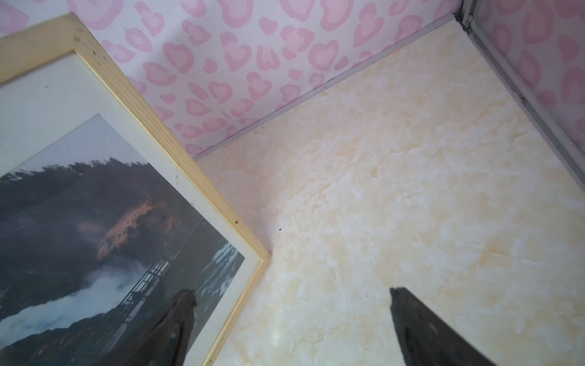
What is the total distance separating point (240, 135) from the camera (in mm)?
634

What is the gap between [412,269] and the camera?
342 millimetres

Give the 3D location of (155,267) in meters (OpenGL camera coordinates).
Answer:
(-0.184, -0.107, -0.279)

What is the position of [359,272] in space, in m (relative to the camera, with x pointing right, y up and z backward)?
(0.126, -0.153, -0.377)

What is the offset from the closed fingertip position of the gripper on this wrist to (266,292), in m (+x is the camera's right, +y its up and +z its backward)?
(-0.051, -0.173, -0.355)

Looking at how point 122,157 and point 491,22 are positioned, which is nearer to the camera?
point 122,157

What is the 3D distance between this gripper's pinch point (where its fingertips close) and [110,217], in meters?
0.246

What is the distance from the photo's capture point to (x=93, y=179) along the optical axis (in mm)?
220

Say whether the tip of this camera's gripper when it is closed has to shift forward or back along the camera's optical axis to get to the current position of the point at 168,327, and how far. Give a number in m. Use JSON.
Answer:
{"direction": "back", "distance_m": 0.019}

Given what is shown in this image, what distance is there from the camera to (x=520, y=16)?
349 millimetres

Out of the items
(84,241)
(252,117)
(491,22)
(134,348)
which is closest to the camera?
(134,348)

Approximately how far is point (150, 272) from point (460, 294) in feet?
1.462

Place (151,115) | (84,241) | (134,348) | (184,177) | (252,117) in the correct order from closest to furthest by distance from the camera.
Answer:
(134,348) → (84,241) → (151,115) → (184,177) → (252,117)

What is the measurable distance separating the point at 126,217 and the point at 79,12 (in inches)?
14.69

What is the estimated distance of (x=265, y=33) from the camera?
1.390 ft

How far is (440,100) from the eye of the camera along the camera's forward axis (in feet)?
1.283

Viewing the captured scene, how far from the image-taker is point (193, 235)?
316 millimetres

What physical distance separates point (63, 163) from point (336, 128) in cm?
44.3

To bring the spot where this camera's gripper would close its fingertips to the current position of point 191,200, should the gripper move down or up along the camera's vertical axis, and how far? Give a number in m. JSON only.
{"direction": "up", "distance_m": 0.027}

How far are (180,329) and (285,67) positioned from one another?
20.62 inches

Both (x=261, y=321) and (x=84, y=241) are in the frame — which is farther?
(x=261, y=321)

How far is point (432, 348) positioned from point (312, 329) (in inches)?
14.99

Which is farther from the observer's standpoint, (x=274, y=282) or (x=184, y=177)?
(x=274, y=282)

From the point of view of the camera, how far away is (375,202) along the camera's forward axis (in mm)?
397

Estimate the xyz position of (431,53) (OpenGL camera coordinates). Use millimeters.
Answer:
(292, 253, -423)

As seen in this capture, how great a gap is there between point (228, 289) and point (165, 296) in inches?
4.16

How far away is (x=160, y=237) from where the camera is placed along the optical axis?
281 mm
